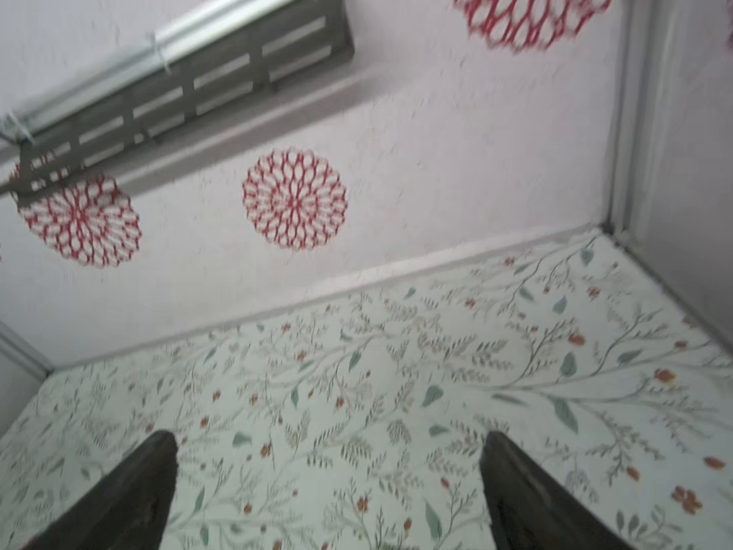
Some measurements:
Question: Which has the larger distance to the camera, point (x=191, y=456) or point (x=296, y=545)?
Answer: point (x=191, y=456)

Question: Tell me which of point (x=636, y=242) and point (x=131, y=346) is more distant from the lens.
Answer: point (x=131, y=346)

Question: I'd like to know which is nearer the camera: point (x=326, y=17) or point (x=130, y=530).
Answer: point (x=130, y=530)

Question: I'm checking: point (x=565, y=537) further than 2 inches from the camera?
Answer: yes

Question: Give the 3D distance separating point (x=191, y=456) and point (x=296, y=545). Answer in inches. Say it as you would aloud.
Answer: eight inches

